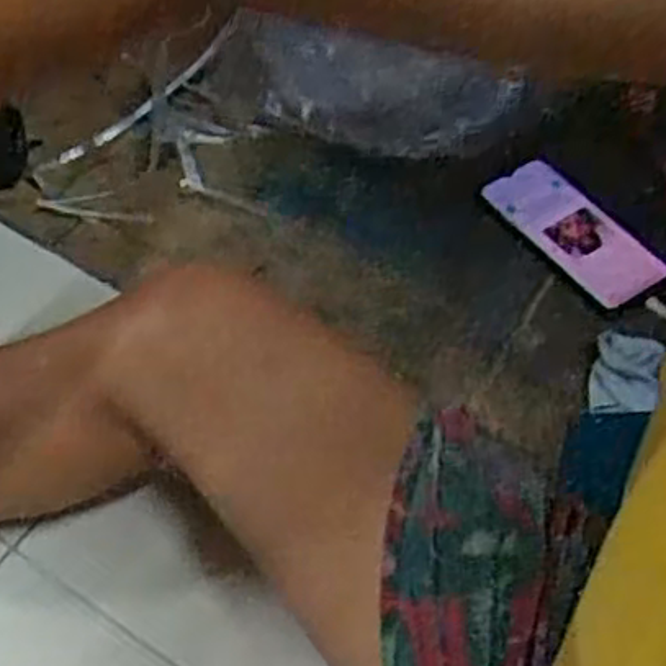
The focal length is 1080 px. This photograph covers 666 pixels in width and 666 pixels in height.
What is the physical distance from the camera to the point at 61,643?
26.05 inches

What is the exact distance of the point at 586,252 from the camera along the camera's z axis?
896 millimetres

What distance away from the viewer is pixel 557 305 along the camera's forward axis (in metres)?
0.86

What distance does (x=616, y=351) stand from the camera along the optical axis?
813 millimetres

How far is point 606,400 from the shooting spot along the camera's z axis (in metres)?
0.80

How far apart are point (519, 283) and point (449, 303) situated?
2.33 inches

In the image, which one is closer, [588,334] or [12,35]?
[12,35]

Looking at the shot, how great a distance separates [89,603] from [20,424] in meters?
0.14

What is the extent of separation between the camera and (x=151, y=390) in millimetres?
612

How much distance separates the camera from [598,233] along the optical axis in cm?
90.1

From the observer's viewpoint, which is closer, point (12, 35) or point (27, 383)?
point (12, 35)

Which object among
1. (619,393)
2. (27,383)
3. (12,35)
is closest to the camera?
(12,35)

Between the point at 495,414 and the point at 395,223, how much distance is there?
198 mm

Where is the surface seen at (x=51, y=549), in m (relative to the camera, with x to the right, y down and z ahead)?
(-0.182, 0.140, 0.695)

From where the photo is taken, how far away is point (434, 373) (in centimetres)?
83.2

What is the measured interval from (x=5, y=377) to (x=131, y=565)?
0.505 feet

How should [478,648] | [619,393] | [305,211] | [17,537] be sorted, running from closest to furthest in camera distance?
[478,648]
[17,537]
[619,393]
[305,211]

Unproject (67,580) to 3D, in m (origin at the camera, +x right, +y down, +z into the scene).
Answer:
(-0.169, 0.158, 0.686)

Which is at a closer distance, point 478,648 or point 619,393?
point 478,648

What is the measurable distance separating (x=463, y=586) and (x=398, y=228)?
41.1cm

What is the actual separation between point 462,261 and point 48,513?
0.40 meters

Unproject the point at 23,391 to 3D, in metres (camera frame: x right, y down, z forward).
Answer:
(-0.181, 0.035, 0.622)

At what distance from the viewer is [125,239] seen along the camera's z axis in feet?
2.85
